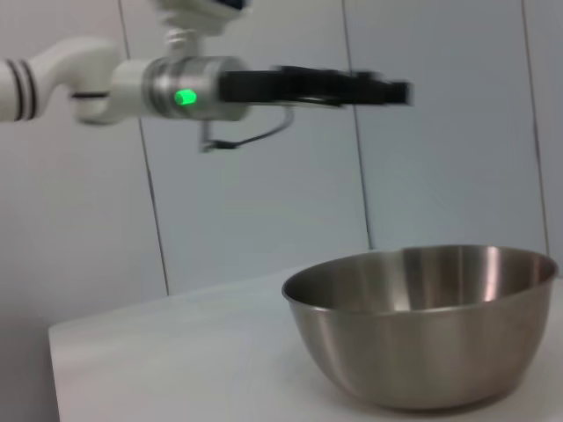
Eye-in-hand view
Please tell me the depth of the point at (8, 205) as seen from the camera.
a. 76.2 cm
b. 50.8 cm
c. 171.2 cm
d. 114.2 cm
a.
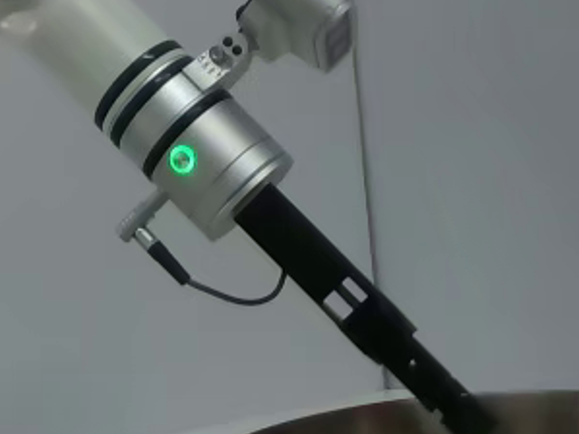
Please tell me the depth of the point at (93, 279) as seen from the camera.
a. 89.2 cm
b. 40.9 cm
a.
